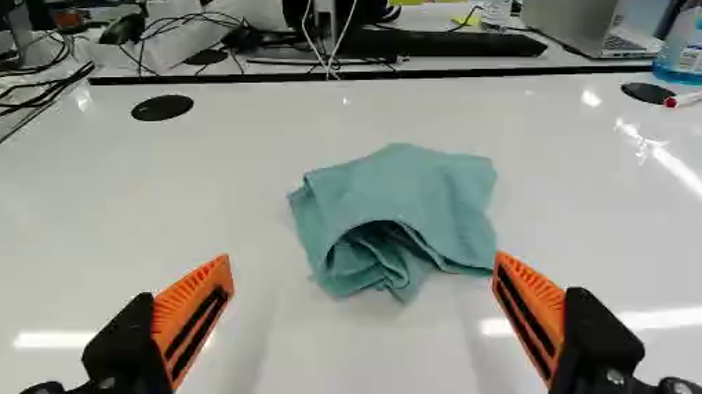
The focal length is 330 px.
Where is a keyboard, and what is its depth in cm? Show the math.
Position in the image: (363, 42)
Endpoints: (342, 43), (541, 43)
Apparent size = 541 − 342 = 199 px
True size ≈ 42.1 cm
Depth = focal length × true size / apparent size = 330 × 42.1 / 199 = 69.8 cm
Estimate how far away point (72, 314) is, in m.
0.253
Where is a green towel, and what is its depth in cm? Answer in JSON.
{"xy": [386, 216], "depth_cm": 24.9}
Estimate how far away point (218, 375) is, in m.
0.221
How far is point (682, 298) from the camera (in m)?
0.266
